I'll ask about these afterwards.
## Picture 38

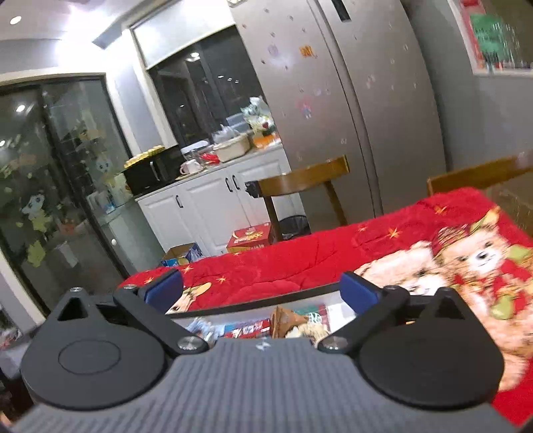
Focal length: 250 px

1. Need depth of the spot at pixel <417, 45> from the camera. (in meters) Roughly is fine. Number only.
0.9
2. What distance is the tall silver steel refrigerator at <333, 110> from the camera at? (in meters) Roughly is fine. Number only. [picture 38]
1.1
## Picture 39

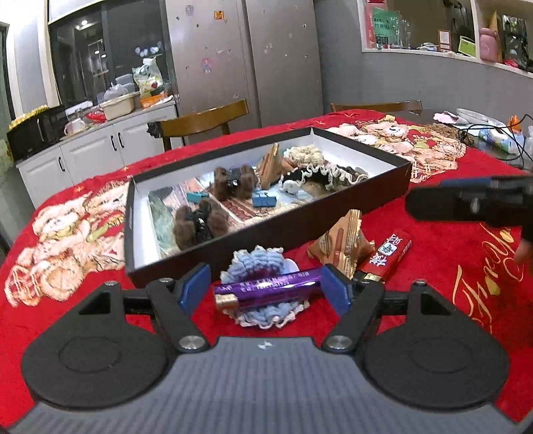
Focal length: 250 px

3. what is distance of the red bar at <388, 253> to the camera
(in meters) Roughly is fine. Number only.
0.2
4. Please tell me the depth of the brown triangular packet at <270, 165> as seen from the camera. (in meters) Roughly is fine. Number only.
0.3
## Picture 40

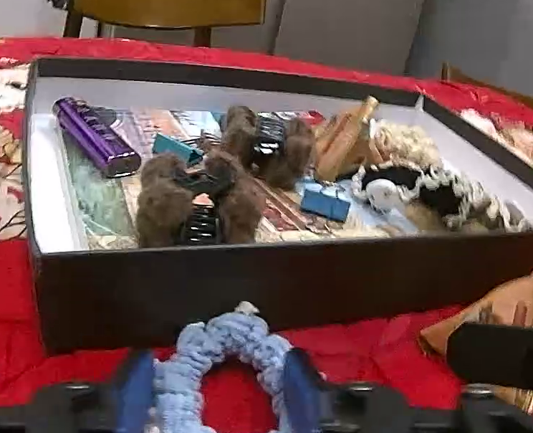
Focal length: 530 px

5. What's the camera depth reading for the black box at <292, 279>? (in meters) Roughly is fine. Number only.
0.2
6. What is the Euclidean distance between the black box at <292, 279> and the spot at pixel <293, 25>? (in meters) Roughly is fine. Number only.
1.4
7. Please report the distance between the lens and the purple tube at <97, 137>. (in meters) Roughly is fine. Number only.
0.3
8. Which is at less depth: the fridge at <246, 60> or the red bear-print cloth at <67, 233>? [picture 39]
red bear-print cloth
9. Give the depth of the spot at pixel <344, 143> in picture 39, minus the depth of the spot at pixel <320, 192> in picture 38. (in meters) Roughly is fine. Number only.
-1.0
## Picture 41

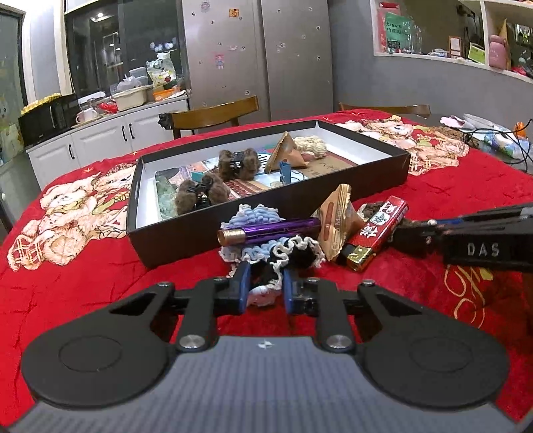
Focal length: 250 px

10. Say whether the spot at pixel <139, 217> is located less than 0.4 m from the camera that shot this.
Yep
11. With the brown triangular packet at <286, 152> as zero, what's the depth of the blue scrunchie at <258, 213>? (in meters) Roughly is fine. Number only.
-0.1
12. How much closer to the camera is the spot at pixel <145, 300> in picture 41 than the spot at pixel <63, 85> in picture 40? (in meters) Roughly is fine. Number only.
0.2
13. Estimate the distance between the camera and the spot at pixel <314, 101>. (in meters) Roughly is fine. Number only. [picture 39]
1.5
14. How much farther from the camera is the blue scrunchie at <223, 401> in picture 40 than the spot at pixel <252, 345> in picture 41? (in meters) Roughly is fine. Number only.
0.1
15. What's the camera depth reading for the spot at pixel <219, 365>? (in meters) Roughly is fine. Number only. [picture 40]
0.2
